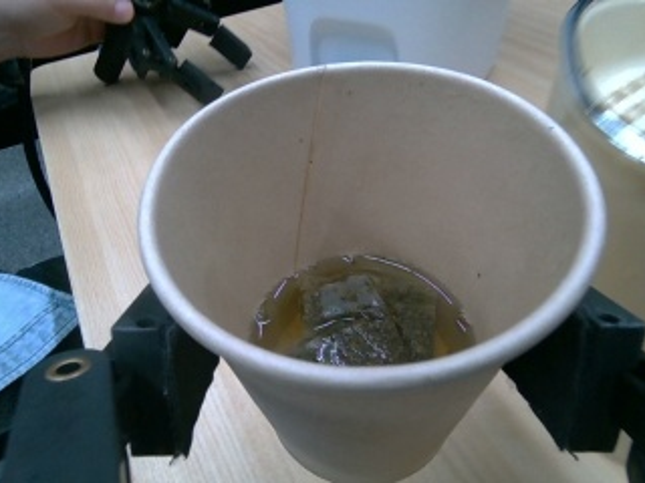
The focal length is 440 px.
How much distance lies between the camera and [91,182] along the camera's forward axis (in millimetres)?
322

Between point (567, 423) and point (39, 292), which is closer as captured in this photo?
point (567, 423)

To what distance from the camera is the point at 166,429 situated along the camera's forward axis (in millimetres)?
70

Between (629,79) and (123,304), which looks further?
(123,304)

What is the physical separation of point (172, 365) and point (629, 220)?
13.3cm

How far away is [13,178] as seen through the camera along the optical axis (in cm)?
156.8

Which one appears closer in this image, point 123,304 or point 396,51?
point 123,304

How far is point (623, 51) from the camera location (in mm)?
170

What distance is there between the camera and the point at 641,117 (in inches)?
5.89

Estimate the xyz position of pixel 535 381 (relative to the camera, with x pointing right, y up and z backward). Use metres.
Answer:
(0.038, -0.025, -0.079)

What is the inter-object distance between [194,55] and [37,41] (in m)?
0.159

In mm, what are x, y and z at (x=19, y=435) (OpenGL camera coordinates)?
(-36, -23, -51)

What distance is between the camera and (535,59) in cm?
41.7

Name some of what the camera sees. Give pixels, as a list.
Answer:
- tan paper cup (371,262)

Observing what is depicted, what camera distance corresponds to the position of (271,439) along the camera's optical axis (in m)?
0.183

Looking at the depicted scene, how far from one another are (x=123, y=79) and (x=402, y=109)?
0.442 meters

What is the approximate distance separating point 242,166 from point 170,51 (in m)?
0.325

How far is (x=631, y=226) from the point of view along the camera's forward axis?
0.430 ft
